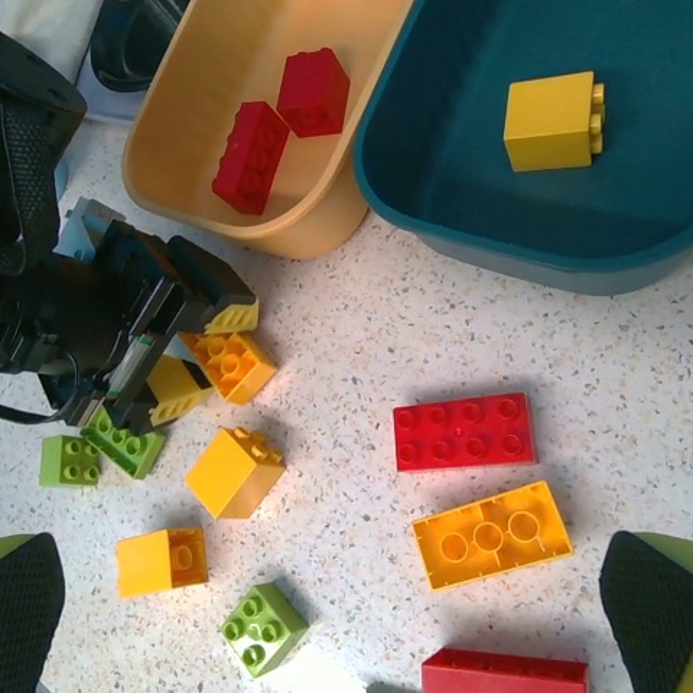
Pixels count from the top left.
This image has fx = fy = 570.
<question>How far in front of the end effector tip, along its axis, is the red flat brick seen at (467, 430)?</question>
<answer>15.2 cm or so.</answer>
<question>Homework: in the wrist camera image, how far above or below the gripper axis is the yellow brick seen at (552, 121)?</question>
<answer>Roughly 5.3 cm up.</answer>
<question>Does the orange tub seen at (292, 231) lie left or right of the jaws?</question>
<answer>Pretty sure it's left.</answer>
<question>What distance is the orange tub seen at (292, 231) from the camera at?</question>
<answer>Looks like 29.6 cm.</answer>
<question>Current distance from fingertips to the teal tub seen at (667, 173)?</question>
<answer>26.5 cm from the fingertips.</answer>
<question>How far apart sideways are the gripper tips and the red flat brick seen at (467, 430), and in what direction?</question>
<answer>Looks like 6.5 cm to the right.</answer>
